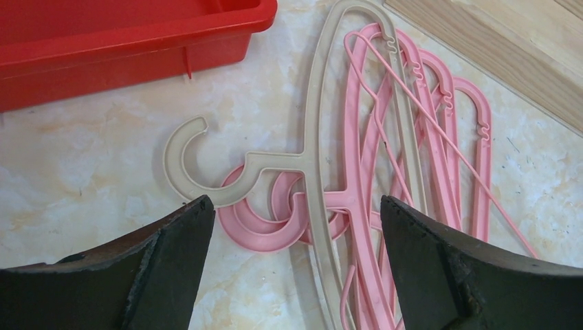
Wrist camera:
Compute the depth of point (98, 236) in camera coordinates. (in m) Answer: Around 0.222 m.
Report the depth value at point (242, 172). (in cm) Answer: 24.6 cm.
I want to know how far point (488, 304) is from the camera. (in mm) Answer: That's 67 mm.
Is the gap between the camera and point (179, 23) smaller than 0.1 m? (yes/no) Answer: No.
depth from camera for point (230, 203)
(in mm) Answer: 237 mm or so.
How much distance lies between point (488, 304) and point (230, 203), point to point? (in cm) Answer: roughly 19.5 cm
